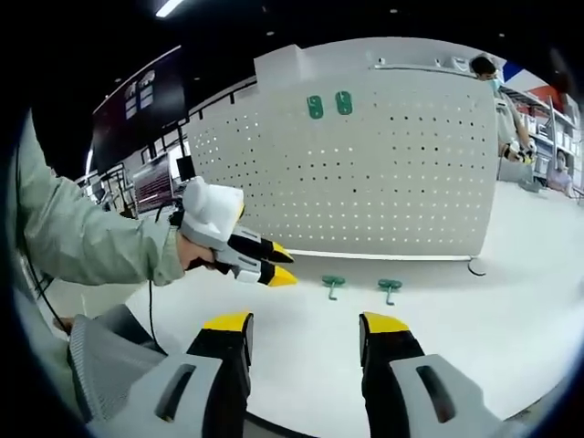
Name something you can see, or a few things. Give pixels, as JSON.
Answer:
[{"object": "dark wall display", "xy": [137, 105]}]

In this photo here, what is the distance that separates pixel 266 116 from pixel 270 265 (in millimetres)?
280

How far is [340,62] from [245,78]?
6.541 feet

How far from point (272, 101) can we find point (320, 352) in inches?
16.96

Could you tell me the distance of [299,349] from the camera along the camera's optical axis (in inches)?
9.24

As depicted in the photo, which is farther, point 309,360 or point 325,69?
point 325,69

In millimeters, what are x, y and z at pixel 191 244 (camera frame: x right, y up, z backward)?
(-141, -25, -213)

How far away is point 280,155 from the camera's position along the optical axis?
1.195 feet

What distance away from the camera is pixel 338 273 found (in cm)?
37.4

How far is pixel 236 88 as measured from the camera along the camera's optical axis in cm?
308.6

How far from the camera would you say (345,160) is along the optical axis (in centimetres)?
32.4

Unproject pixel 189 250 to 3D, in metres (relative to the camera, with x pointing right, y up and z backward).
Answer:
(-0.145, -0.033, -0.213)

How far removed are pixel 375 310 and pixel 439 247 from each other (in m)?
0.196

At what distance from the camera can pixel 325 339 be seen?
24.3cm

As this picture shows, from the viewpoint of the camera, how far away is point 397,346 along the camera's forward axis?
0.204 feet

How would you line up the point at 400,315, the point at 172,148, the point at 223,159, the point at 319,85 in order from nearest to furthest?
the point at 400,315 < the point at 319,85 < the point at 223,159 < the point at 172,148

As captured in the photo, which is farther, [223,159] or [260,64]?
[260,64]

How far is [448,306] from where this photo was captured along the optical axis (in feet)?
0.760
